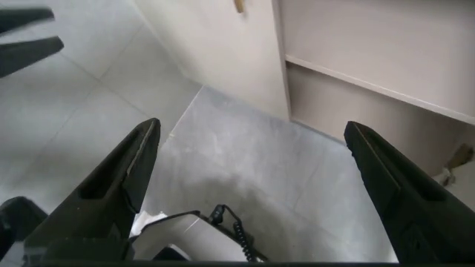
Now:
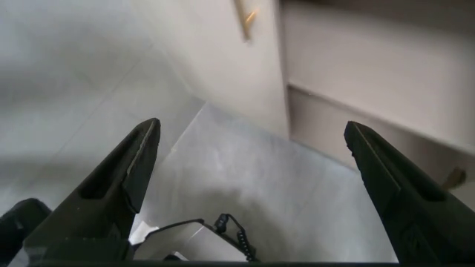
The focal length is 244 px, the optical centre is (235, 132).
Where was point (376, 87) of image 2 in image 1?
[380, 61]
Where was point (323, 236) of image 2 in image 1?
[324, 218]
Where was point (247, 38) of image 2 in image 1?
[241, 10]
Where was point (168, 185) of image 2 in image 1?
[166, 171]
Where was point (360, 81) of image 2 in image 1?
[362, 56]
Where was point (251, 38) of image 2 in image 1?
[246, 10]
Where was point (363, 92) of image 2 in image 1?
[366, 67]
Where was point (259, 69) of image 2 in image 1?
[255, 46]
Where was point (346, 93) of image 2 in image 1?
[348, 69]
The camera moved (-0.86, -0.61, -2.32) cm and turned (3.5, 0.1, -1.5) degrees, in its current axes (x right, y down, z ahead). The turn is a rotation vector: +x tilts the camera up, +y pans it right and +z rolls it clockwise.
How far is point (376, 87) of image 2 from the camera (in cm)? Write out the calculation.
Match in image 1: (380, 61)
Lens distortion: small
With the camera's turn undone = (380, 61) rotated by (-3.5, -0.1, 1.5) degrees = (379, 81)
Shift in y = 81 - 87 = -6 px, too small to triangulate
Depth by eye: about 48.2 cm
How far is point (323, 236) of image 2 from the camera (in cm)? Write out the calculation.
Match in image 1: (324, 218)
Lens distortion: small
With the camera's turn undone = (324, 218) rotated by (-3.5, -0.1, 1.5) degrees = (323, 237)
Shift in y = 237 - 236 = 1 px, too small to triangulate
Depth by eye: about 76.2 cm
